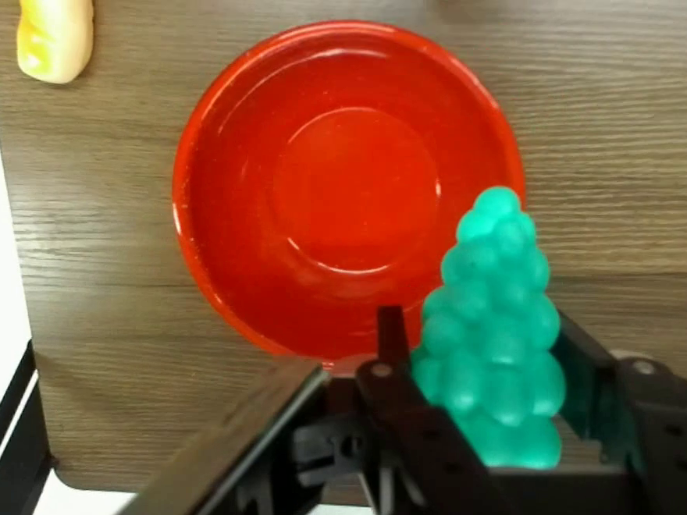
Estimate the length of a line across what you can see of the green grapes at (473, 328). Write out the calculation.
True span ~ 3.6 cm
Endpoints: (422, 328), (559, 328)
Apparent span = 559 - 422 = 137 px
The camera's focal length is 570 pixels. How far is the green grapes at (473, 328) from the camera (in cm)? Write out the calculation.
Distance from the camera = focal length * true span / apparent span = 570 * 3.6 / 137 = 15.0 cm
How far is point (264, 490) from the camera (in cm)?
9.7
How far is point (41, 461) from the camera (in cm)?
38.5
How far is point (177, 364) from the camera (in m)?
0.355
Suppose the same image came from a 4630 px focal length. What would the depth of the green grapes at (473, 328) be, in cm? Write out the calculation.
Distance from the camera = focal length * true span / apparent span = 4630 * 3.6 / 137 = 121.7 cm
